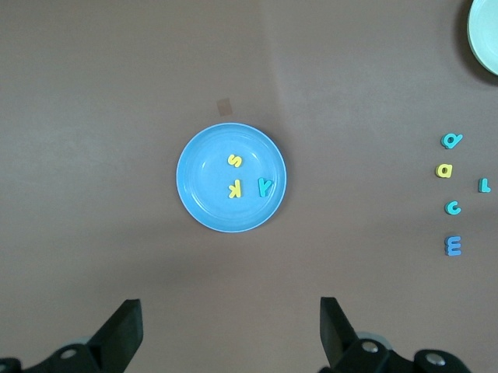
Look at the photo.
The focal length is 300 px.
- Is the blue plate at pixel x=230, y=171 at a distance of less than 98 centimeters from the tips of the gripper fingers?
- yes
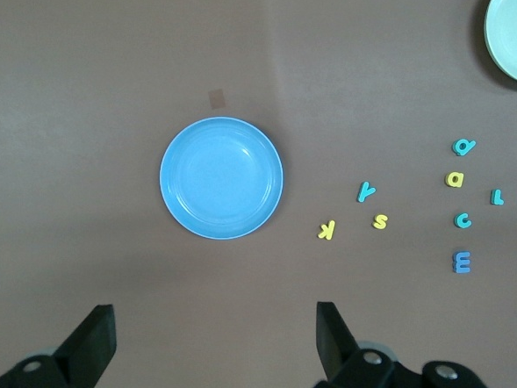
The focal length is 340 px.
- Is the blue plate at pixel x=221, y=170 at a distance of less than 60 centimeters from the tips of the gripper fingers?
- yes
